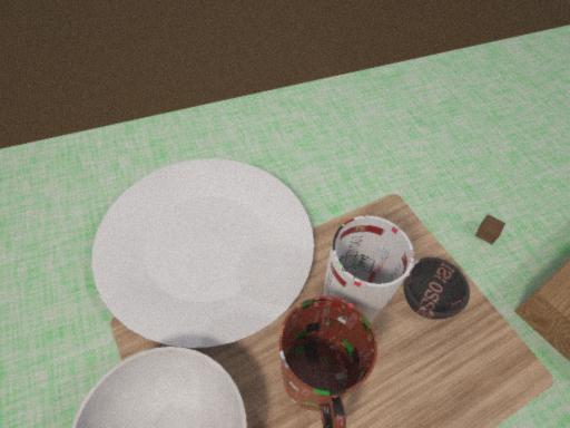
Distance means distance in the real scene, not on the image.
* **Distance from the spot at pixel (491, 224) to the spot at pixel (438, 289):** 10.4 cm
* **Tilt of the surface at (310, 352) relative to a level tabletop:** 0 degrees
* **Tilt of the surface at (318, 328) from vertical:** 4 degrees
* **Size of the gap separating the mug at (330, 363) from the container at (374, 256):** 1.5 cm
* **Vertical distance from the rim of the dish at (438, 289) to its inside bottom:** 2.3 cm
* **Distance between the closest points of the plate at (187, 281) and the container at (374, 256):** 1.9 cm
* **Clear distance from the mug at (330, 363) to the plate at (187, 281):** 2.9 cm
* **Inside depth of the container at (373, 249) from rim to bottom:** 10.1 cm
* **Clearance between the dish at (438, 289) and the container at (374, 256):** 2.0 cm
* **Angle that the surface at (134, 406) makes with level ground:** 38 degrees
